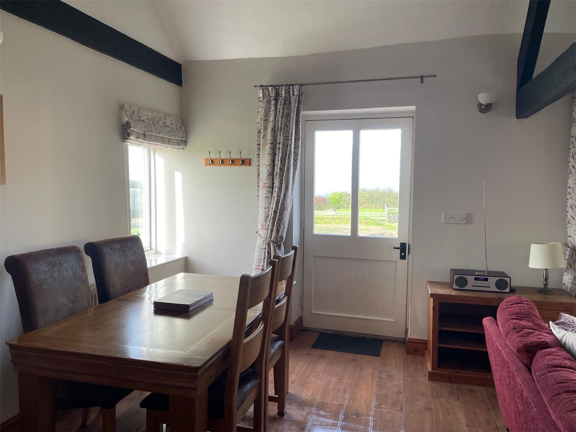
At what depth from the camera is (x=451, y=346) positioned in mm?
2859

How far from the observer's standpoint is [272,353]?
7.32 ft

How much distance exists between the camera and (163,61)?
138 inches

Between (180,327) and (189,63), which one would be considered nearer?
(180,327)

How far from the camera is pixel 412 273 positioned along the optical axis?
10.7 feet

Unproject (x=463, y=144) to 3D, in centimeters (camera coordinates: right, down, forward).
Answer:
(138, -56, 312)

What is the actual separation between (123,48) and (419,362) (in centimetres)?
336

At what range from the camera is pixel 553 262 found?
106 inches

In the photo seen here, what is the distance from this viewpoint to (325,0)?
2990 mm

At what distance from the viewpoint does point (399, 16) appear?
118 inches

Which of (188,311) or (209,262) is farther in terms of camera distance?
(209,262)

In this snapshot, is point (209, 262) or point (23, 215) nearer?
point (23, 215)

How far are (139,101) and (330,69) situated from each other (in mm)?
1607

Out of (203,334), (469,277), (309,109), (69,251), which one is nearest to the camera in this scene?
(203,334)

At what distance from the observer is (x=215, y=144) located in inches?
147

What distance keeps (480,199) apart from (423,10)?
4.87 feet

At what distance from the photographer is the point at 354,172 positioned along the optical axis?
3.60m

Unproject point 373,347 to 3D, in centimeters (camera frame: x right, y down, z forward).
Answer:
(75, 115, 347)

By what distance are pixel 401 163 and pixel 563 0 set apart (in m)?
1.57

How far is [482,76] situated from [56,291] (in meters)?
3.22

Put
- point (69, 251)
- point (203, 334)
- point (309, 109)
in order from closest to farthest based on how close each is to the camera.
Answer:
point (203, 334), point (69, 251), point (309, 109)

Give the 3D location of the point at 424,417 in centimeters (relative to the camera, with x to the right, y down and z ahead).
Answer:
(83, 122, 241)

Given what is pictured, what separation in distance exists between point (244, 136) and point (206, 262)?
1.26 metres
